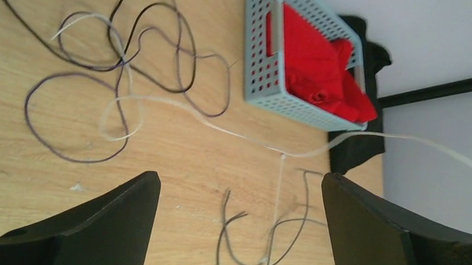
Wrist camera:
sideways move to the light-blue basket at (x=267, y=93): 4.7 centimetres to the right
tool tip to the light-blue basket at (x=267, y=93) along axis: 26.1 centimetres
